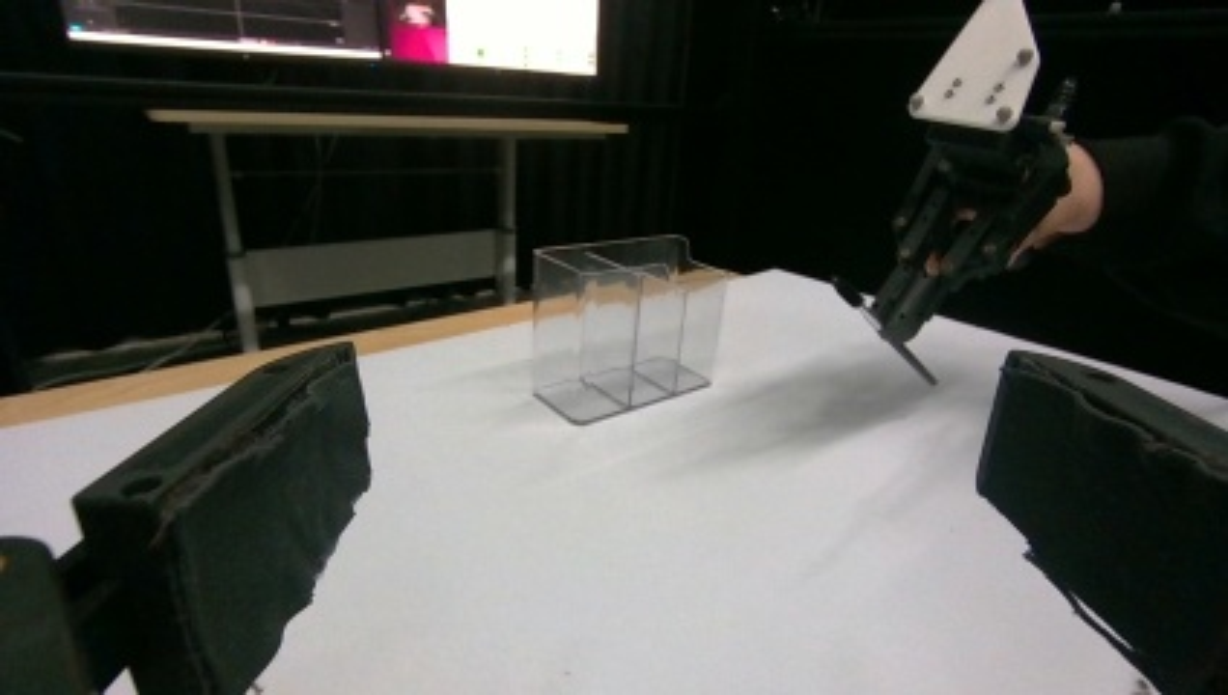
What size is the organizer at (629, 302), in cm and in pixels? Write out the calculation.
Physical span ≈ 13.4 cm
Edges: (534, 330), (719, 330)
Span in pixels = 719 - 534 = 185 px
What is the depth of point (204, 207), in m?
1.80
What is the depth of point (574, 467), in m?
0.36
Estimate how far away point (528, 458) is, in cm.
36.2
